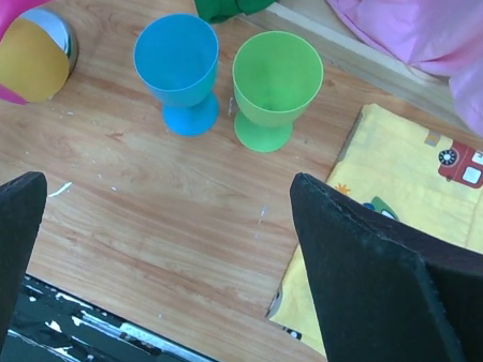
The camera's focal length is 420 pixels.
Prompt: To center the gripper on the yellow printed cloth at (408, 172), go left or right?
A. left B. right
Response: B.

Prompt: Please estimate how far the yellow printed cloth at (408, 172) lies ahead of the gripper tips along its pointing axis.
A. 12.5 centimeters B. 20.0 centimeters C. 7.8 centimeters
Response: B.

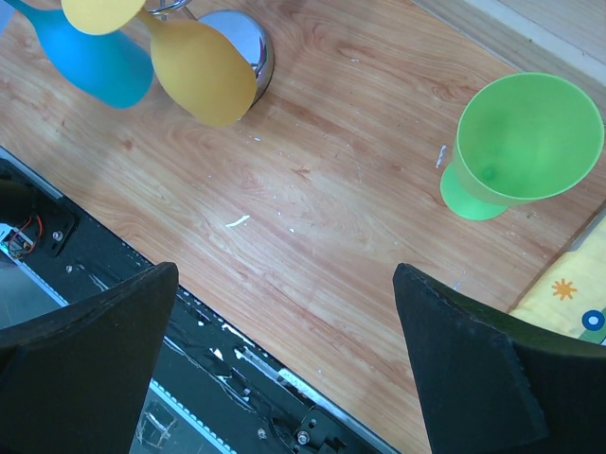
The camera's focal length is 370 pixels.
Prompt: To center the gripper on the yellow printed cloth at (564, 303), go left or right?
A. right B. left
Response: A.

Prompt: Please estimate how far the yellow printed cloth at (564, 303) lies ahead of the gripper tips along its pointing axis.
A. 5.7 centimeters B. 8.3 centimeters
Response: B.

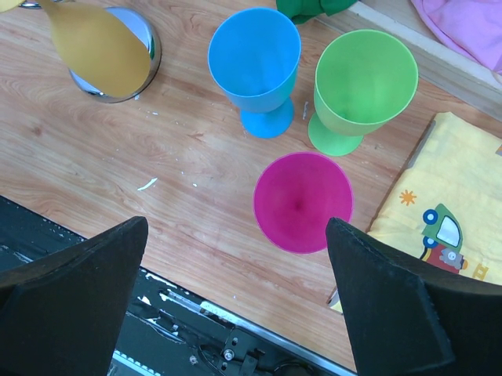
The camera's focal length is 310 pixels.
Prompt: To center the gripper on the pink cup at (303, 189), go left or right?
A. left B. right
Response: B.

Prompt: Please estimate how far the pink cup at (303, 189) lies ahead of the gripper tips along its pointing axis.
A. 98.7 centimeters B. 49.7 centimeters C. 12.6 centimeters D. 25.0 centimeters
Response: C.

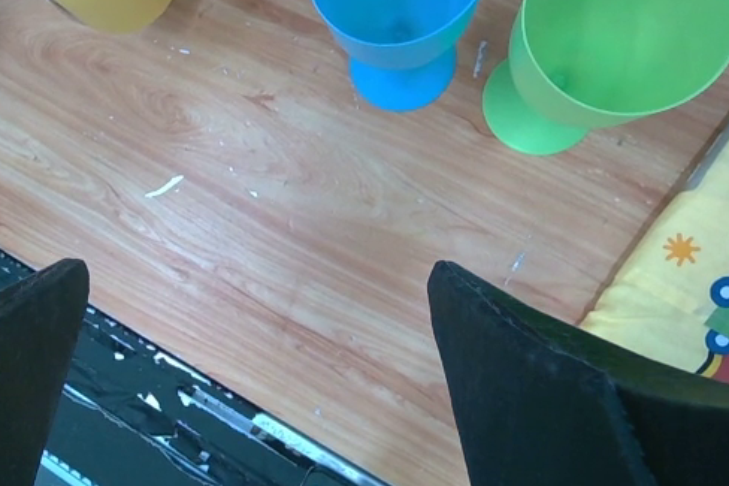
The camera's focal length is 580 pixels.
Prompt: To center the gripper on the yellow printed cloth at (681, 302), go left or right?
A. left B. right
Response: B.

Prompt: Please estimate how far the yellow printed cloth at (681, 302) lies ahead of the gripper tips along its pointing axis.
A. 15.6 centimeters B. 6.4 centimeters C. 10.0 centimeters D. 24.4 centimeters
Response: C.

